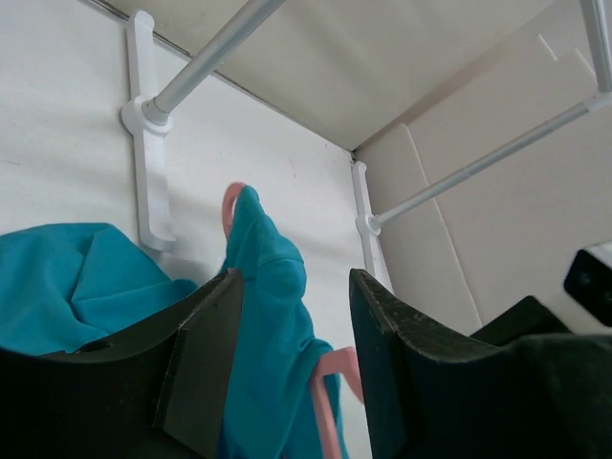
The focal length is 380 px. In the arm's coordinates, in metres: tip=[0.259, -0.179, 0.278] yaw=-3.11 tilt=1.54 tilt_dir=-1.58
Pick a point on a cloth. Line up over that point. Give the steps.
Cloth: at (77, 282)
Going straight down, the gripper lands at: (54, 392)
Gap right in the picture ≈ -0.020 m (measured parallel to the ground, though from here the point appears right of the landing spot)
Gap up in the picture ≈ 0.083 m
Picture right, in the arm's axes = (cos(yaw), sin(yaw)) = (cos(-3.11), sin(-3.11)) = (-1.000, -0.032)
Picture up, in the arm's axes = (-sin(yaw), cos(yaw)) = (0.032, -1.000)
Move = gap right × picture right + gap up × picture up = -0.020 × (-1.000, -0.032) + 0.083 × (0.032, -1.000) = (0.023, -0.082) m
Goal = tip + move = (0.259, -0.179) + (0.023, -0.082) = (0.282, -0.261) m
Distance to move = √(0.023² + (-0.082)²) = 0.085 m
Lined up already (within 0.02 m)? 0.085 ≥ 0.02, so no
